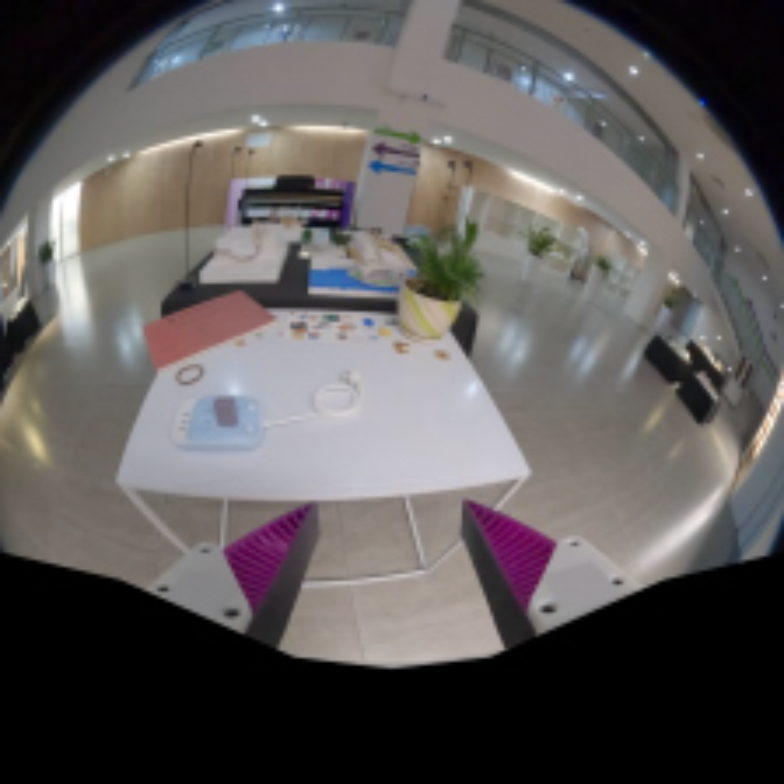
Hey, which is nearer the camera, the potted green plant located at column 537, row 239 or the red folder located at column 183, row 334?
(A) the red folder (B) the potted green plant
A
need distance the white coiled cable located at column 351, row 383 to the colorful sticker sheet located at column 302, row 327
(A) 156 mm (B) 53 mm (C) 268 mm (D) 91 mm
C
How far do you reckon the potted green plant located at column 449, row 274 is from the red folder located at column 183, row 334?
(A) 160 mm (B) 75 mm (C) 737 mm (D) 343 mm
C
